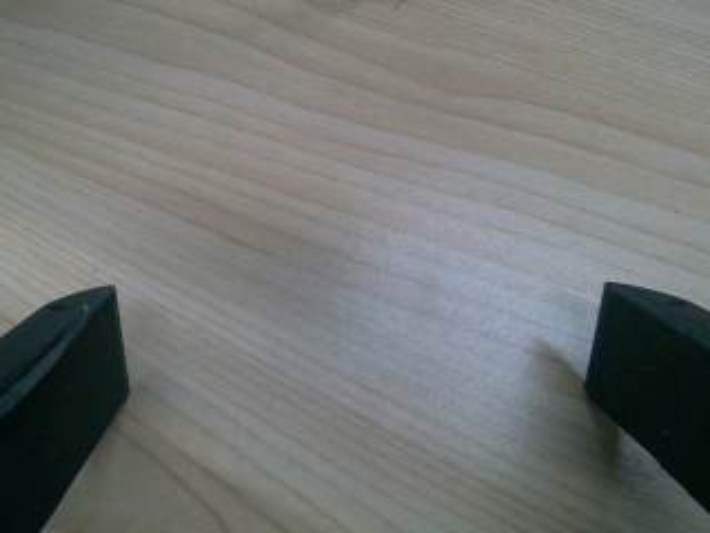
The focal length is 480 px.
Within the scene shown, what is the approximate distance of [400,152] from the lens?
15.8 centimetres

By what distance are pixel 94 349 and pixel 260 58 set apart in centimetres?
13.1

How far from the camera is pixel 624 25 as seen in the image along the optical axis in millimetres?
195

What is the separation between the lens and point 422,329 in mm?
131

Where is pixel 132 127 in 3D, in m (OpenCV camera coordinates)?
(-0.075, -0.047, 0.155)

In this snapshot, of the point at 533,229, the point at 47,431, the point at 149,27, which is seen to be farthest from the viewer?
the point at 149,27

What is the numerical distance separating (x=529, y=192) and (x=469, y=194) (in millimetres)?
19

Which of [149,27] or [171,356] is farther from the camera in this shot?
[149,27]

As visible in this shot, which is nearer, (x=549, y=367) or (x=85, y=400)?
(x=85, y=400)

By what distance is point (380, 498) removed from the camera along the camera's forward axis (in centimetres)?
11.0

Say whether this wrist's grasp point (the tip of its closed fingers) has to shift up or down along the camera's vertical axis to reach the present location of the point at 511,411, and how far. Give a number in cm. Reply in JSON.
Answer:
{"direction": "down", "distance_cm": 2.9}

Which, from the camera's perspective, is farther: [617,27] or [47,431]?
[617,27]

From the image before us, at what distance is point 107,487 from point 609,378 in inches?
4.32

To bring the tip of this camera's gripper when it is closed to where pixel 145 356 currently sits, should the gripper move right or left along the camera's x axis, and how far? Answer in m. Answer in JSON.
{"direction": "left", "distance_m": 0.052}

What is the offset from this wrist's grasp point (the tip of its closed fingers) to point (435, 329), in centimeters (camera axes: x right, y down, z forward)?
(2.3, 1.0, 1.8)

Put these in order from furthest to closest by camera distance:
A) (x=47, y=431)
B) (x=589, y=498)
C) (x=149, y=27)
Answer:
(x=149, y=27) > (x=589, y=498) > (x=47, y=431)

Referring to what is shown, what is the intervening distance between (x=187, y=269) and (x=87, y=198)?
0.137ft

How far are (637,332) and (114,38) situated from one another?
0.628ft

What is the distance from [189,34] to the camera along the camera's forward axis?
0.178m

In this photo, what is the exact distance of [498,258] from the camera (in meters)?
0.142

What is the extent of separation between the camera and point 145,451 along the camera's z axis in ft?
0.362

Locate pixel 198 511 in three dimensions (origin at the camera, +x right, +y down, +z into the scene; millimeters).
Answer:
(-36, 56, 108)

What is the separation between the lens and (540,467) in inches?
4.59

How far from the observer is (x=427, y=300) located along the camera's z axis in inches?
5.32

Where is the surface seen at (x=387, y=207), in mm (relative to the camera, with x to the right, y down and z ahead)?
(9, -18, 147)

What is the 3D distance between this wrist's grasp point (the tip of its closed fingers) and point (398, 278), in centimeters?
2.7

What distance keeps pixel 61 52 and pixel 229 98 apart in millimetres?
70
